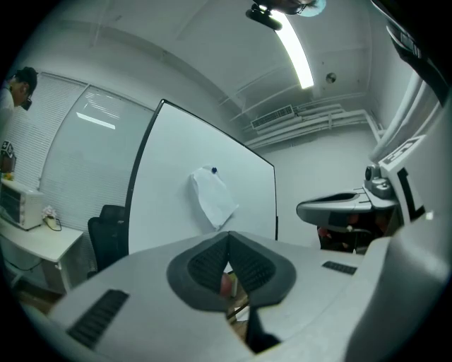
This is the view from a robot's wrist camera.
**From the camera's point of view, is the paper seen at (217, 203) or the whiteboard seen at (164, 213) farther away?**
paper

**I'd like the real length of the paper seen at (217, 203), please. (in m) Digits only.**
0.297

